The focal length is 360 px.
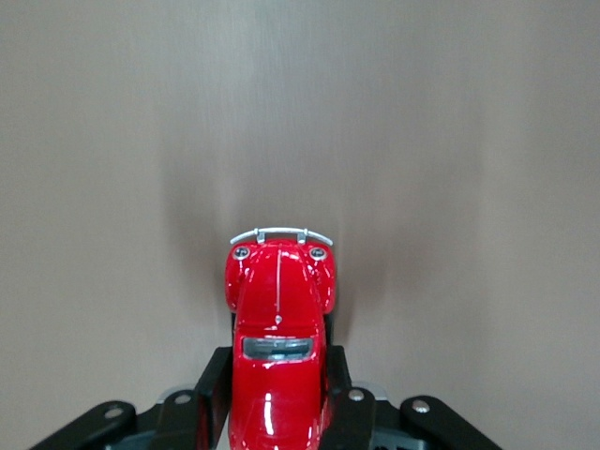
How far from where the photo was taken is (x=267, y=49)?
5.98 inches

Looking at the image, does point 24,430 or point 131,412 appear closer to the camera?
point 131,412

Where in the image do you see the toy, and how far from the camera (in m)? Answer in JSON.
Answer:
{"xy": [278, 309], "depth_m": 0.137}

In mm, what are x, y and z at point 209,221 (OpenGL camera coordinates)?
(-41, 3, -161)

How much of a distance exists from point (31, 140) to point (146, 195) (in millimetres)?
55

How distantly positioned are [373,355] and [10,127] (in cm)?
19.0

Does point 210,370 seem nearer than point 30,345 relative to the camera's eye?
Yes

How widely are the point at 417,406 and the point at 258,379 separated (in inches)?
2.18

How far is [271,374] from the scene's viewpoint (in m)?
0.131

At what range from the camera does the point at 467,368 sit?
169mm

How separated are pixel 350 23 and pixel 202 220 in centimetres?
10.4

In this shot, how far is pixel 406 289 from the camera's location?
0.539ft

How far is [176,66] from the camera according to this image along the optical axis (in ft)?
0.501

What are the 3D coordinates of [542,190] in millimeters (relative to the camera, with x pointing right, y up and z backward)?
(106, 17, -159)

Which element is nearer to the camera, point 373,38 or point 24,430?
point 373,38

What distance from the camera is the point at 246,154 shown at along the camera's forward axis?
15.7cm

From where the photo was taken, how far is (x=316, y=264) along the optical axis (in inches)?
5.73

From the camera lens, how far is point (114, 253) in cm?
16.3
